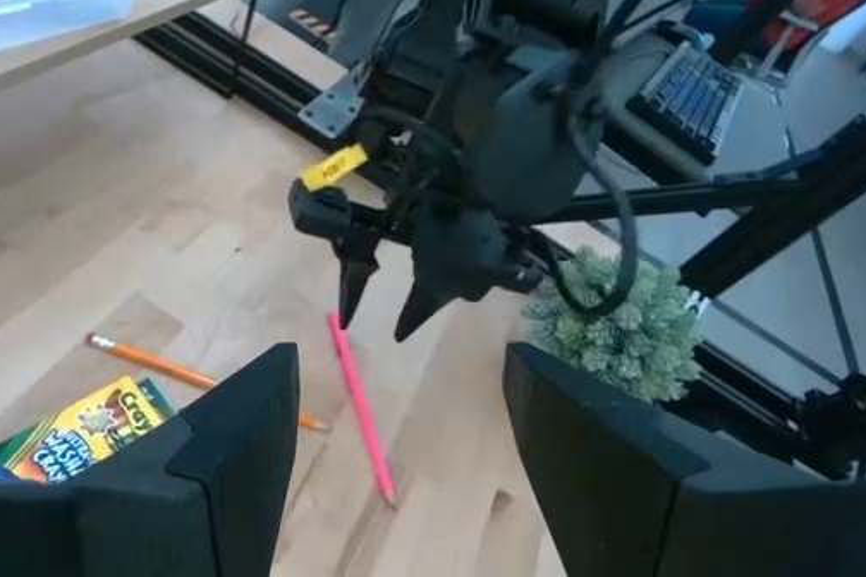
- forward distance from the fingertips along the gripper's pointing direction to the pink pen at x=356, y=388: 11.8 inches
- vertical error from the tool axis to the pink pen at x=356, y=388, wrist view: down: 7.4 inches
- claw tip to the orange pencil distance: 13.4 inches
- sideways offset of the pink pen at x=356, y=388 from fingertips: left: 0.4 inches
